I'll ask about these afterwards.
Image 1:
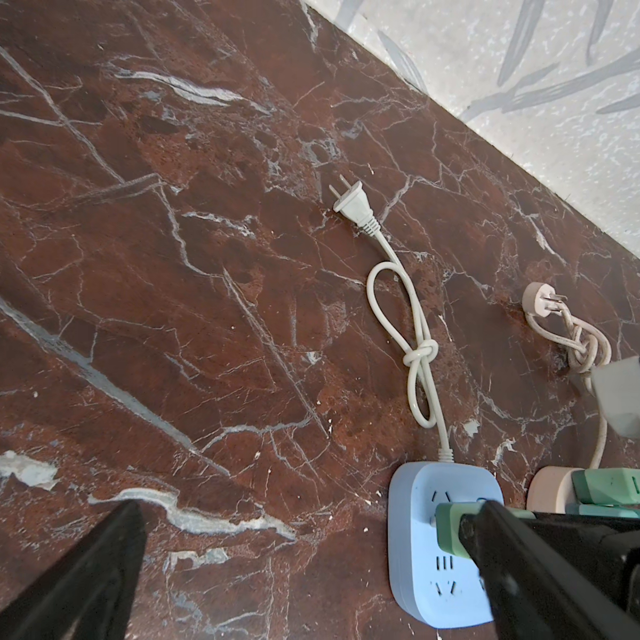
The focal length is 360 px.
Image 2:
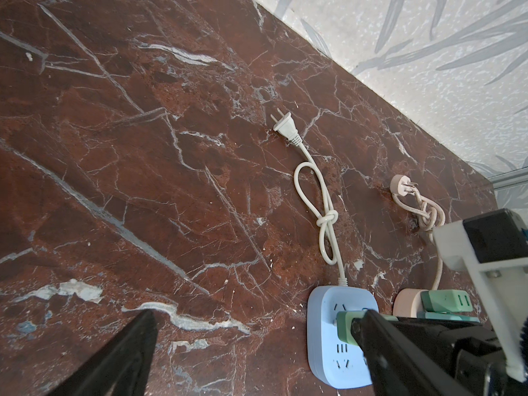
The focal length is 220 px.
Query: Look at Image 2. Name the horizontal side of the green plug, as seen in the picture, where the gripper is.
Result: left
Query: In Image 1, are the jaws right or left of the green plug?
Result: left
